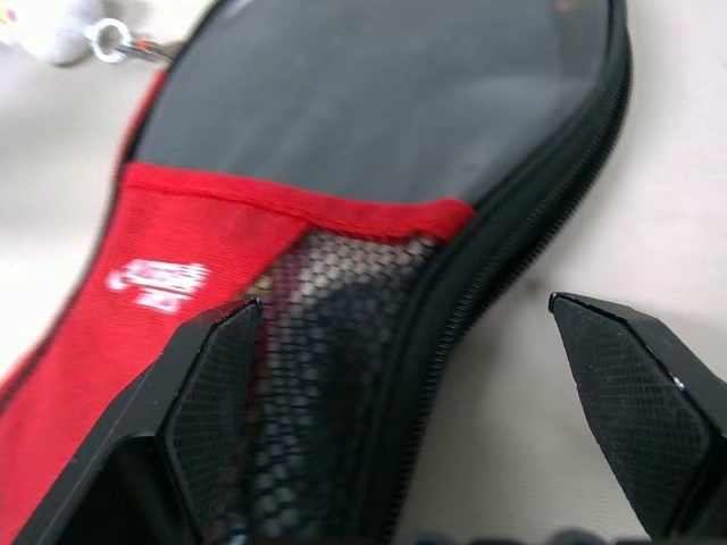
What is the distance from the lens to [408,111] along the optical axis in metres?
0.14

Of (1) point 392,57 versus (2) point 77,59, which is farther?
(2) point 77,59

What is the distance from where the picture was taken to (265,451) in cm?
8.7

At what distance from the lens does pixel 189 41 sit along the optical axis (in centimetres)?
19.6

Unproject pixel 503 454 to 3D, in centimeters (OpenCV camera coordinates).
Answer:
(3.3, 4.1, 10.1)

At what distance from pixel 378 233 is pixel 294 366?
0.125 feet

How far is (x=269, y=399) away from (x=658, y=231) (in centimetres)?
11.0

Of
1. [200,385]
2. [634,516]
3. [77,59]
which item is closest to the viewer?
[200,385]

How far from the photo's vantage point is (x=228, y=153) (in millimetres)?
150

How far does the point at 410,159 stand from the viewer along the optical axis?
0.420 feet

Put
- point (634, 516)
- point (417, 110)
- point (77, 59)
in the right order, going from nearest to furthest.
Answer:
1. point (634, 516)
2. point (417, 110)
3. point (77, 59)

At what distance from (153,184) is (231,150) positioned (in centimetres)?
2.8

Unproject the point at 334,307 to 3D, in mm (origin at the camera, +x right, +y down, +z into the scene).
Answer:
(-6, 8, 104)

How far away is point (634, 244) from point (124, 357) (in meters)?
0.14

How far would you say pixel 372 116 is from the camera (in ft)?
0.47

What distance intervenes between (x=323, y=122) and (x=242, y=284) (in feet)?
0.21

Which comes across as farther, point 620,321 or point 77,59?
point 77,59

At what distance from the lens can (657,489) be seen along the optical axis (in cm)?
6.7

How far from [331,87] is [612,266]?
0.11m

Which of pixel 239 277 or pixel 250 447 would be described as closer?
pixel 250 447

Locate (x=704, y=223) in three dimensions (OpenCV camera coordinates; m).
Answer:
(0.093, -0.013, 0.118)

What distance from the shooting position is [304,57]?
16.7cm

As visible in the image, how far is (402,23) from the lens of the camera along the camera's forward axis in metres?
0.16
